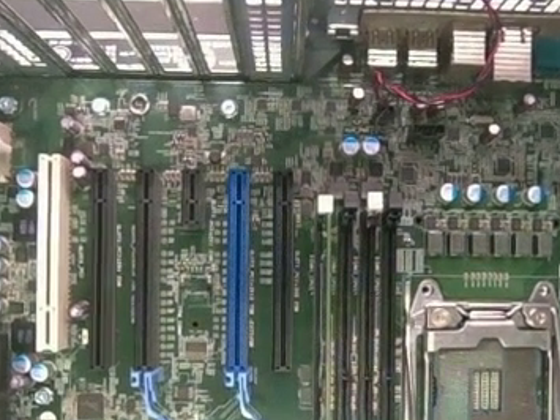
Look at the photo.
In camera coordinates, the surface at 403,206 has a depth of 27 cm.
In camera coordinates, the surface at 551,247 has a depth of 28 cm.
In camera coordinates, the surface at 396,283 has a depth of 29 cm.
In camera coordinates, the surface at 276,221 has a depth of 29 cm.
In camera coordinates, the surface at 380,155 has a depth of 29 cm.
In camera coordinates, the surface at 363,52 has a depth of 29 cm.
